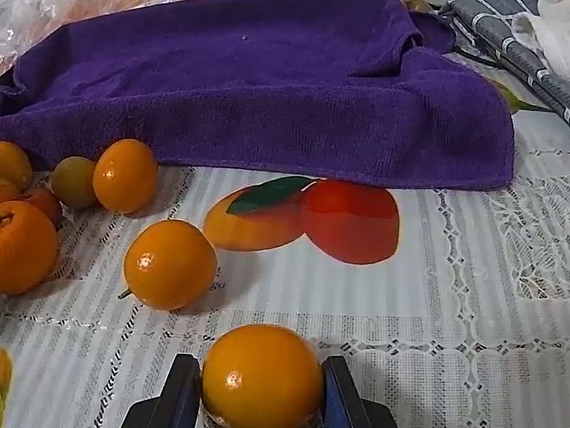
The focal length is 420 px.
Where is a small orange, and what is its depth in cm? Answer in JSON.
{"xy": [260, 379], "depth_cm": 10.1}
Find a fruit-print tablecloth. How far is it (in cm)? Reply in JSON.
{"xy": [489, 275], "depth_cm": 14.6}
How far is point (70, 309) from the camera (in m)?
0.160
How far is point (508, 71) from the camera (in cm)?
26.1
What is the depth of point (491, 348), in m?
0.126
